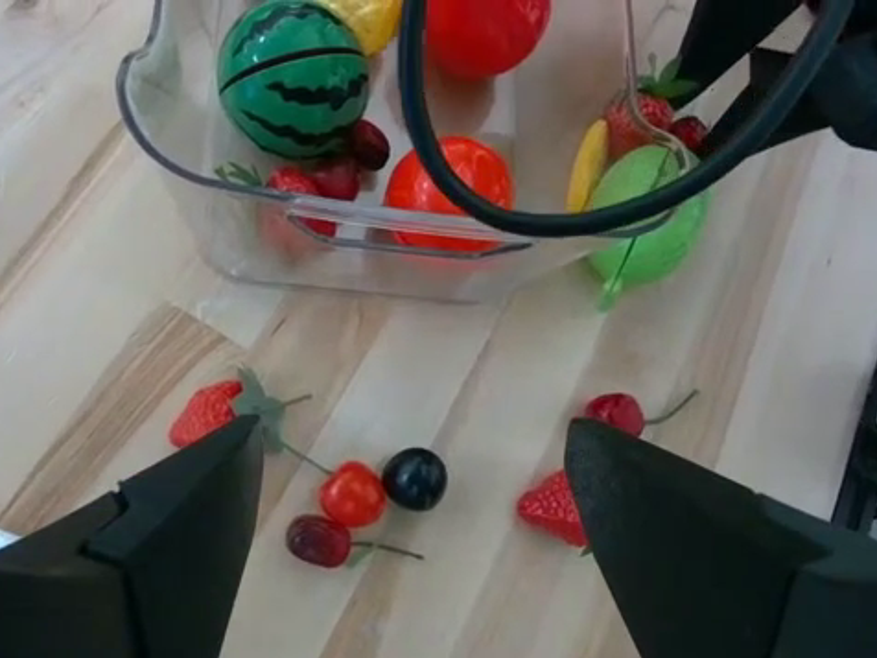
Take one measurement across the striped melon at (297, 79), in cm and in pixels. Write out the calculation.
Actual span ≈ 5.7 cm
Endpoints: (218, 79), (367, 79)
Apparent span = 367 - 218 = 149 px
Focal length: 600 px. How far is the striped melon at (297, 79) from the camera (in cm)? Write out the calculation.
Depth = focal length * actual span / apparent span = 600 * 5.7 / 149 = 23.0 cm
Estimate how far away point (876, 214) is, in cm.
33.0
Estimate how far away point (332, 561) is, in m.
0.22
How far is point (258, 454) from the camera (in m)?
0.10
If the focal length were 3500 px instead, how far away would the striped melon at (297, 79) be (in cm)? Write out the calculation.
Depth = focal length * actual span / apparent span = 3500 * 5.7 / 149 = 133.9 cm
